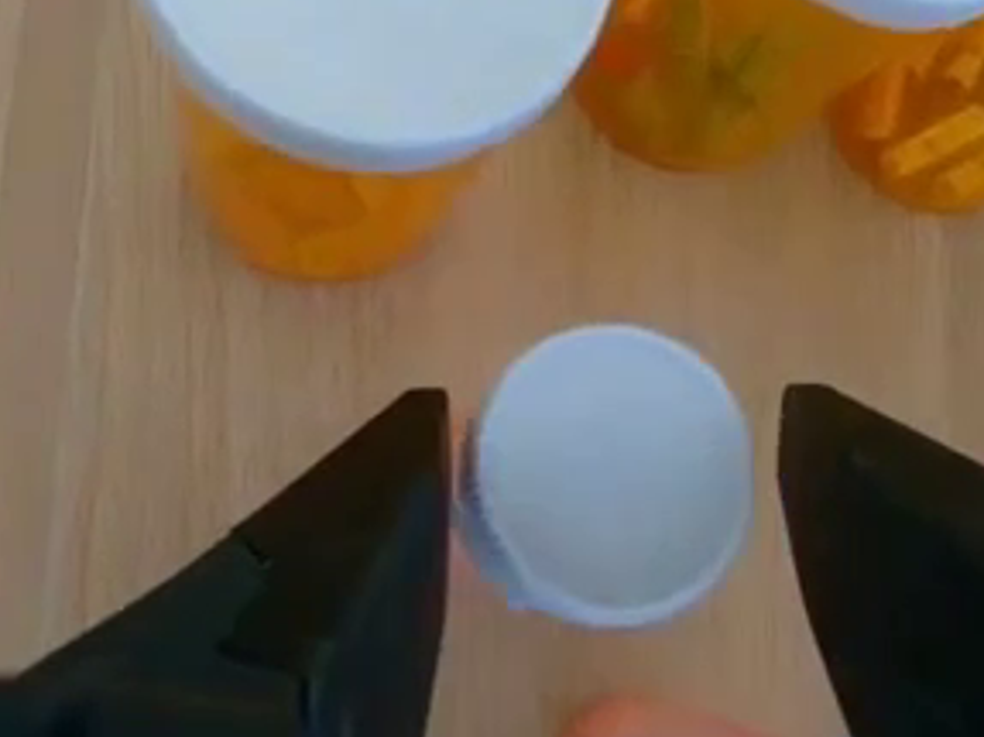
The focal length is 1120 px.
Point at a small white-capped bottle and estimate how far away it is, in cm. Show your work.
Pixel: (605, 467)
Edges: (606, 323), (606, 629)
Size in the image = 629 − 323 = 306 px
Real size ≈ 2.6 cm
Distance from the camera = focal length × real size / size in the image = 1120 × 2.6 / 306 = 9.5 cm
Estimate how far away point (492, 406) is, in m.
0.097
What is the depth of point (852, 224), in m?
0.184
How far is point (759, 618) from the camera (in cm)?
16.2
